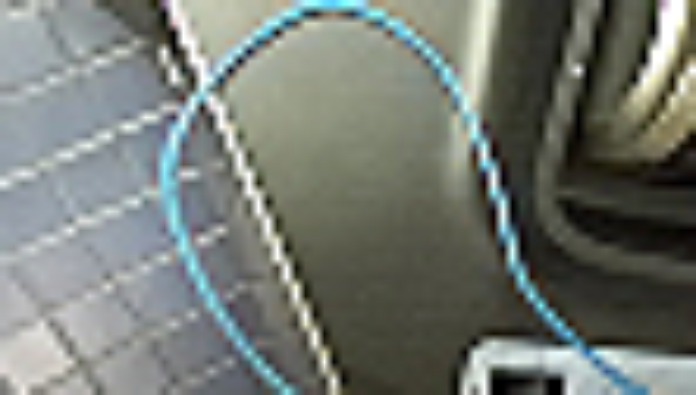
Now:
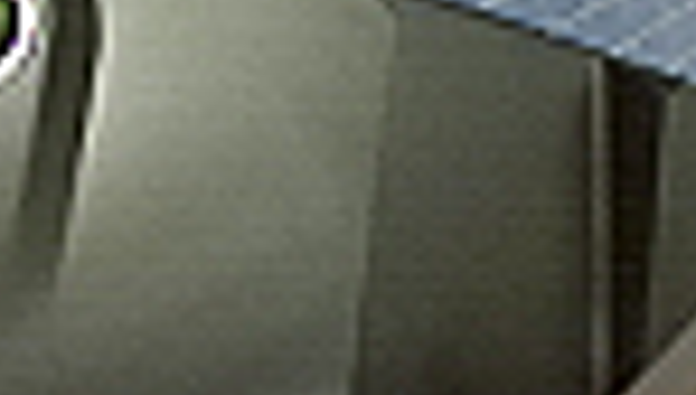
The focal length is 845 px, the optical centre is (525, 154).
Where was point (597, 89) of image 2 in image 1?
out of view
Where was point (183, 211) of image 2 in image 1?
out of view
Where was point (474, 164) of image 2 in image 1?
out of view
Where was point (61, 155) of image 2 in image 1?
out of view
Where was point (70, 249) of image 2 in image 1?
out of view
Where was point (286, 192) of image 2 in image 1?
out of view
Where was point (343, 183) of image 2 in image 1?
out of view
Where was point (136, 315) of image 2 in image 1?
out of view
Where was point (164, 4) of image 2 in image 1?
out of view
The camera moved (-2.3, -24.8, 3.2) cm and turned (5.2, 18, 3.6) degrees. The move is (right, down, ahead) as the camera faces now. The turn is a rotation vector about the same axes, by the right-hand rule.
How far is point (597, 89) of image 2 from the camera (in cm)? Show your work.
Match in image 1: out of view, so can't triangulate
Estimated depth ≈ 53.3 cm
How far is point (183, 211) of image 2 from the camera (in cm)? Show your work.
Match in image 1: out of view, so can't triangulate
Estimated depth ≈ 31.4 cm
